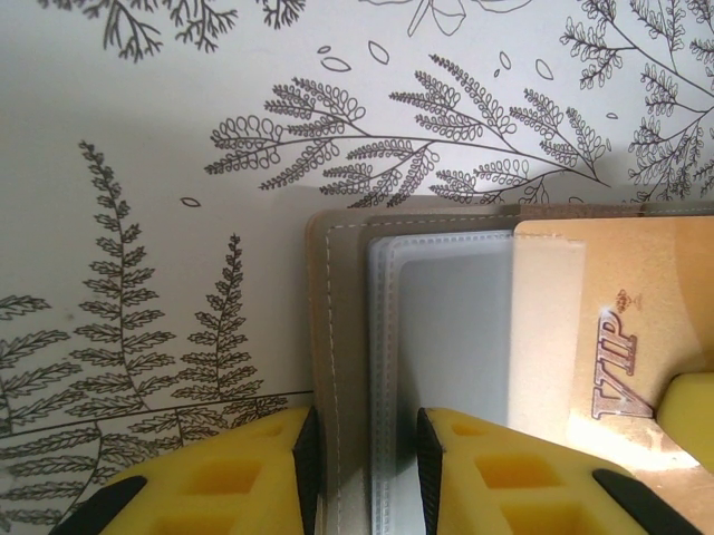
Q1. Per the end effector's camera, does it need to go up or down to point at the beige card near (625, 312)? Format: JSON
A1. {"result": "up"}

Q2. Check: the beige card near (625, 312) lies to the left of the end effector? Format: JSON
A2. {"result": false}

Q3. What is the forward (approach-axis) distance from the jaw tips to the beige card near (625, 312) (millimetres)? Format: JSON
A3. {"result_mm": 22}

